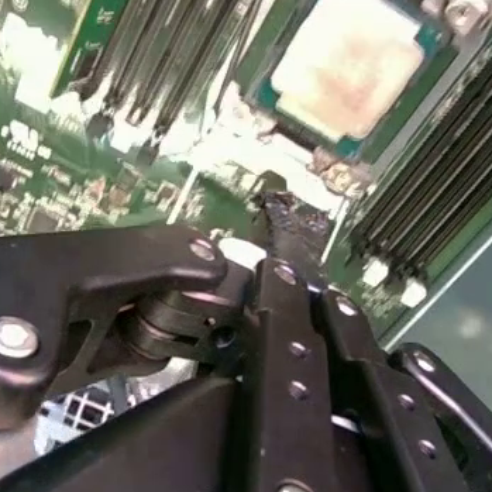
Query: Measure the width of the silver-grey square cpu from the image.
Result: 4.4 cm.
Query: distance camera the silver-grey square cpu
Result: 19.6 cm.
